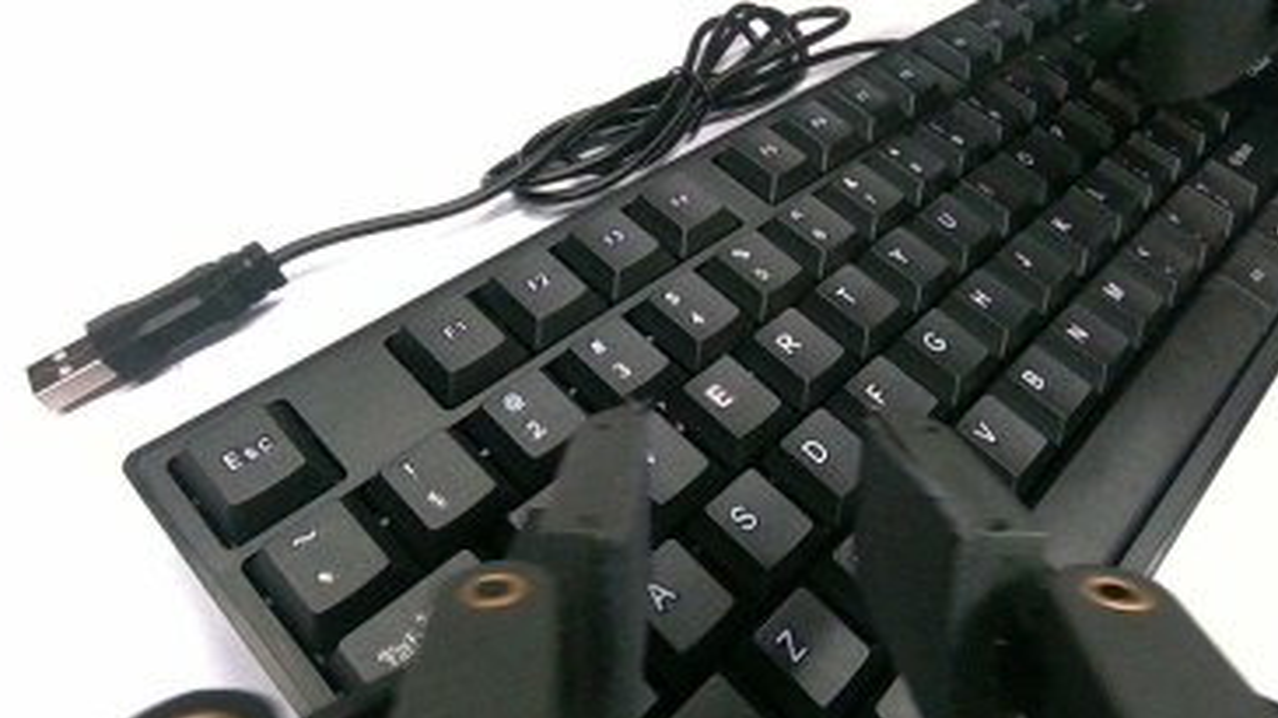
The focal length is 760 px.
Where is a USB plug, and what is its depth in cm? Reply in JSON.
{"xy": [145, 330], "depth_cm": 13.9}
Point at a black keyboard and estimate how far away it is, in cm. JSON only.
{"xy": [1017, 253], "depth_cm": 17.0}
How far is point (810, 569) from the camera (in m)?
0.123
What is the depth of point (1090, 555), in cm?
12.5
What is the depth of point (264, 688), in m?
0.117
